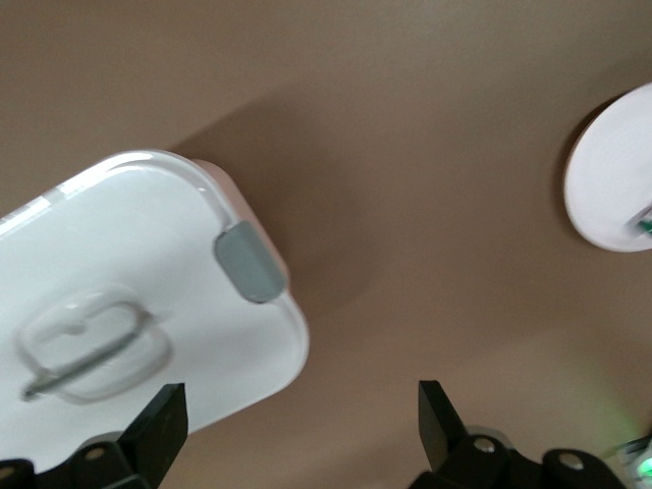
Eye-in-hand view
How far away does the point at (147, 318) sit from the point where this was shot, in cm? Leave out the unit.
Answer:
32.5
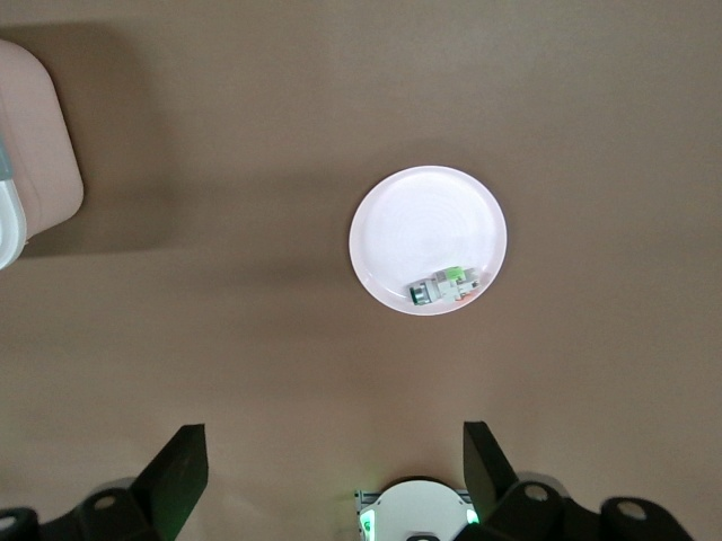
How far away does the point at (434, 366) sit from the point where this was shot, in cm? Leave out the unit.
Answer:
59.9
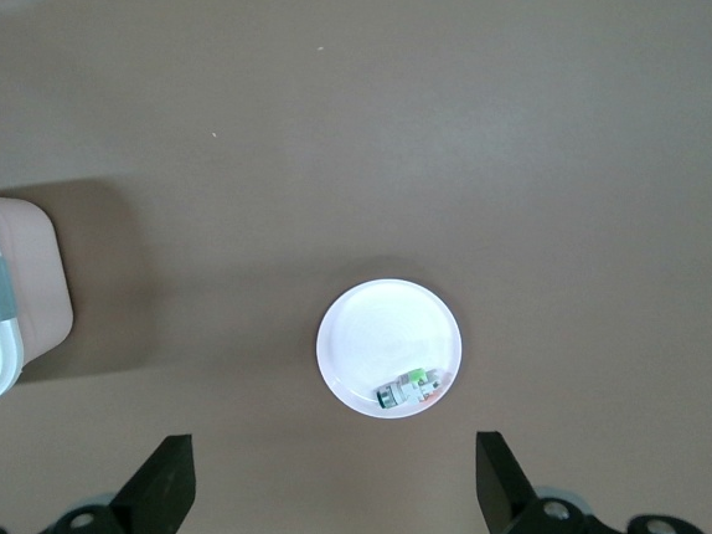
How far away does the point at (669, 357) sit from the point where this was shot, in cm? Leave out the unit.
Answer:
61.2
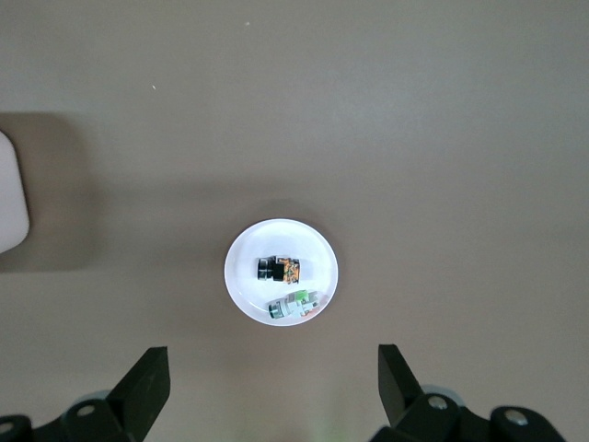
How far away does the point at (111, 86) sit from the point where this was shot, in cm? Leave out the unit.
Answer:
53.6
